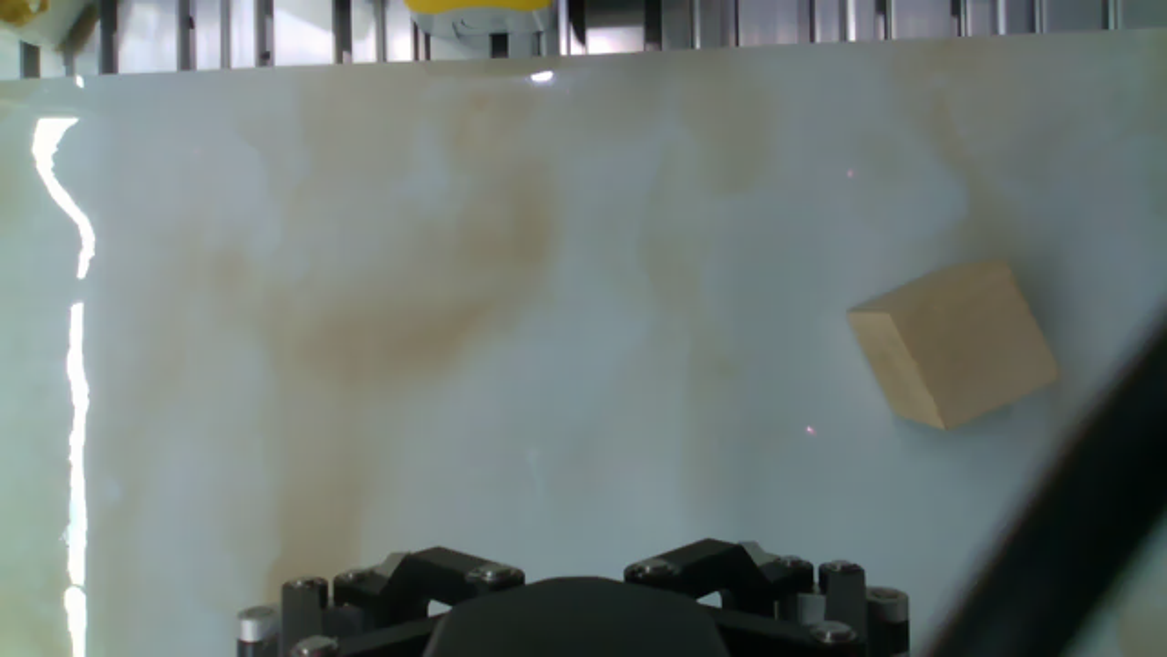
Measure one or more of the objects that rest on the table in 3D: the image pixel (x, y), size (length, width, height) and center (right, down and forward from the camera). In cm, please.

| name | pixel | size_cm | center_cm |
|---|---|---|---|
| wooden block | [947, 347] | [6.3, 6.3, 6.1] | [17.0, 0.6, 39.5] |

